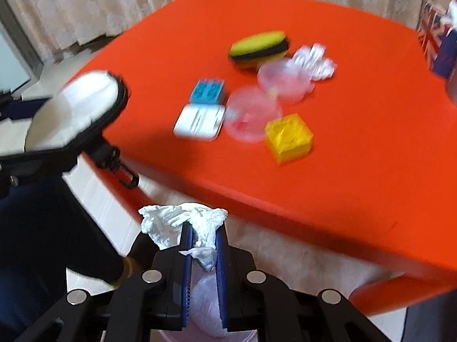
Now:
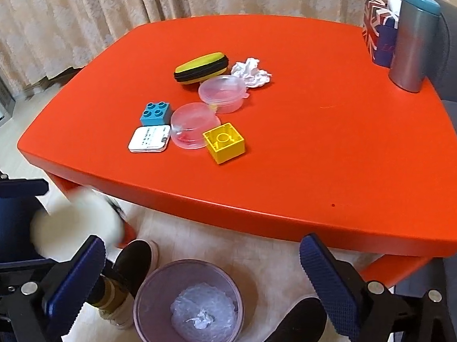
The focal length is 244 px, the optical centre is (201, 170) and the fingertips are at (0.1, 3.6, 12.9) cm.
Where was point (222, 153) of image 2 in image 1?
[284, 150]
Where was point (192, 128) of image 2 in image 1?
[249, 116]
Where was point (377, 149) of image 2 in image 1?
[433, 169]
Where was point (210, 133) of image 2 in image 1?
[273, 125]
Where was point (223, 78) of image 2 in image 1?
[284, 65]
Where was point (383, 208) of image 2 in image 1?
[432, 234]
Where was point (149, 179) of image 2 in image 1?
[201, 170]
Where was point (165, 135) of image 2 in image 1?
[218, 120]
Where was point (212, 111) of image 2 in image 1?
[272, 99]
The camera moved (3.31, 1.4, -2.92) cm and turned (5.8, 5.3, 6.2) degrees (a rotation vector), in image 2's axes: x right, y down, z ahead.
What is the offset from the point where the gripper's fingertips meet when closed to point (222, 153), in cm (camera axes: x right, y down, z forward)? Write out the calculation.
Same point in image 1: (284, 150)
Lens distortion: too large to triangulate
Depth by eye ≈ 23.6 cm
Right of the camera = (x - centre x) * depth / focal length = (222 - 201) * 23.6 / 244 = 2.0 cm
Down from the camera = (y - centre y) * depth / focal length = (153 - 170) * 23.6 / 244 = -1.6 cm
Offset = (right, down, depth) - fingertips = (2.0, -1.6, 23.6) - (0.1, 3.6, 12.9) = (1.9, -5.2, 10.7) cm
If I closed now, would that point be between the fingertips? no
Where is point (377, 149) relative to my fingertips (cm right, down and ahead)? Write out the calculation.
Same point in image 1: (433, 169)
Lens distortion: too large to triangulate
Depth by eye ≈ 21.9 cm
Right of the camera ≈ 19.6 cm
Down from the camera ≈ -2.3 cm
Offset = (right, down, depth) - fingertips = (19.6, -2.3, 21.9) - (0.1, 3.6, 12.9) = (19.5, -5.9, 9.0) cm
If I closed now, would that point be between the fingertips? no
